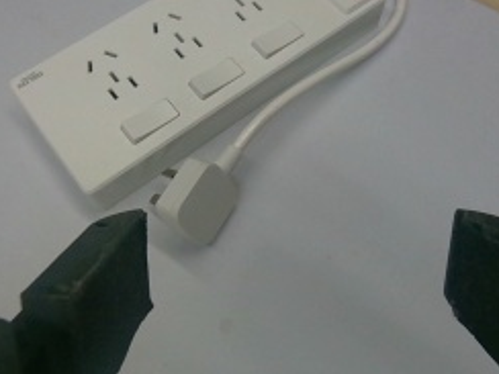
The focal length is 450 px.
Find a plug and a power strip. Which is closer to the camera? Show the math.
Plug: pixel (195, 203), depth ≈ 21.4 cm
Power strip: pixel (131, 97), depth ≈ 24.1 cm
Comparison: 21.4 < 24.1
Closer: plug
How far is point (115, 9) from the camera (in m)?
0.292
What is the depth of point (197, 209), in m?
0.216
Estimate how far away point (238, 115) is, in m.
0.260
